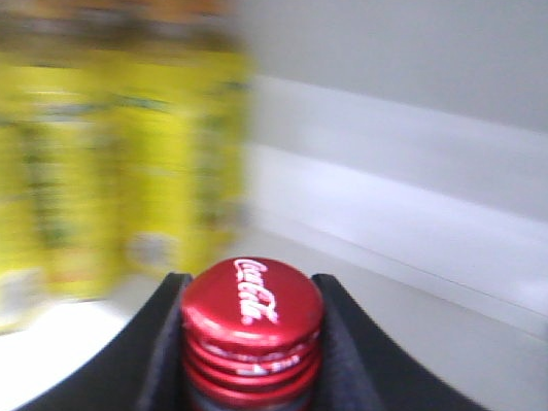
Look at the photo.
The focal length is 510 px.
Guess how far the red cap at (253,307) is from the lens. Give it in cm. roughly 8.0 cm
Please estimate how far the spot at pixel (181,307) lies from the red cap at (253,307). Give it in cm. roughly 1.9 cm
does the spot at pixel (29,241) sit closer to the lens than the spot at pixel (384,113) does yes
